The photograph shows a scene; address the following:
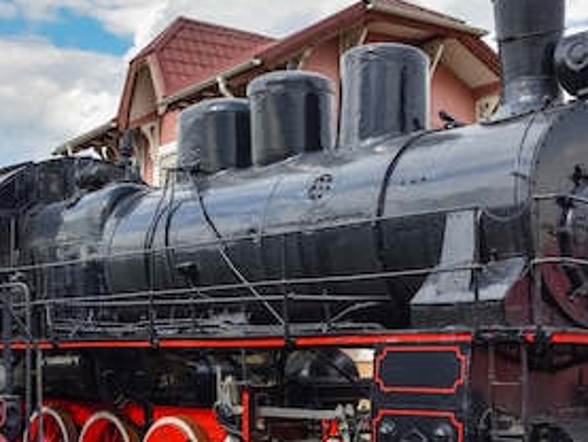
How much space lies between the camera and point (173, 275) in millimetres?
9890

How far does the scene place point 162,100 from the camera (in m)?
23.4

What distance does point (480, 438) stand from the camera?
673 centimetres

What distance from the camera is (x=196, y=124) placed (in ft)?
35.7

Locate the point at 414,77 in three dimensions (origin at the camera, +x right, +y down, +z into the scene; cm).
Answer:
(101, -121, 956)

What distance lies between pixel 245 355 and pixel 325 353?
69 centimetres

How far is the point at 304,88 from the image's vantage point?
33.4 feet

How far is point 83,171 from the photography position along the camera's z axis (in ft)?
39.3

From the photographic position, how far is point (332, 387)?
8.33m

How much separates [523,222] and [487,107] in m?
17.2

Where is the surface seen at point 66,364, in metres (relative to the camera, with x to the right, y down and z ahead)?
(-2.20, 1.39, 10.54)

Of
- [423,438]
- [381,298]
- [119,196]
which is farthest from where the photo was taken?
[119,196]

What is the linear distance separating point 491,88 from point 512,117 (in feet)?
55.2

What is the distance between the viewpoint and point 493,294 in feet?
23.2

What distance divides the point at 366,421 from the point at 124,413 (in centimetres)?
352

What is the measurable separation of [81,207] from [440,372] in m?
5.61

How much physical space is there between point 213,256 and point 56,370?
2.36 m

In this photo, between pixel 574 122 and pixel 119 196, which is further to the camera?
pixel 119 196

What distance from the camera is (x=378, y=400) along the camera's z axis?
7.18 meters

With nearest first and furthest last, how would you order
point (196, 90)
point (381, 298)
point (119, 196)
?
point (381, 298) < point (119, 196) < point (196, 90)

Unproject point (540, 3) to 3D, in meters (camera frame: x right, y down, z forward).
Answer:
(1.79, -1.59, 8.44)

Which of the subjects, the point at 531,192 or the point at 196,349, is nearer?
the point at 531,192

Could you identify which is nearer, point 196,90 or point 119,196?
point 119,196
